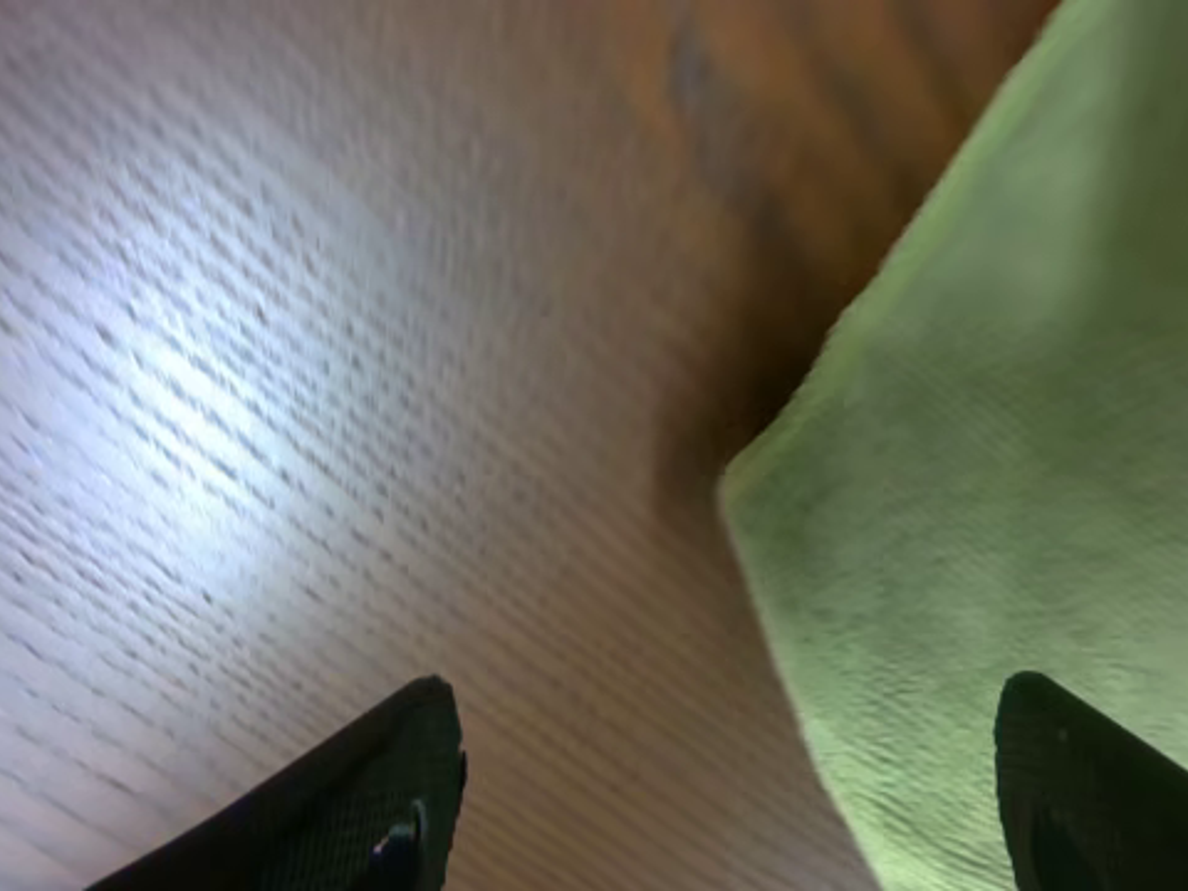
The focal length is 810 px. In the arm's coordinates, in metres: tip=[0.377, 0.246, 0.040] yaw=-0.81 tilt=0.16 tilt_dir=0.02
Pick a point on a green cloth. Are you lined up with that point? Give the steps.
Green cloth: pixel (1129, 471)
Where the gripper would land: (687, 553)
Gap right in the picture ≈ 0.080 m
Gap up in the picture ≈ 0.014 m
Picture right, in the arm's axes = (cos(yaw), sin(yaw)) = (cos(-0.81), sin(-0.81)) = (0.689, -0.724)
Picture up, in the arm's axes = (-sin(yaw), cos(yaw)) = (0.724, 0.689)
Move = gap right * picture right + gap up * picture up = 0.080 * (0.689, -0.724) + 0.014 * (0.724, 0.689) = (0.065, -0.048) m
New position = tip + move = (0.377, 0.246) + (0.065, -0.048) = (0.442, 0.198) m
Distance to move = sqrt(0.065^2 + (-0.048)^2) = 0.081 m
Lined up (within 0.02 m)? 0.081 >= 0.02, so no
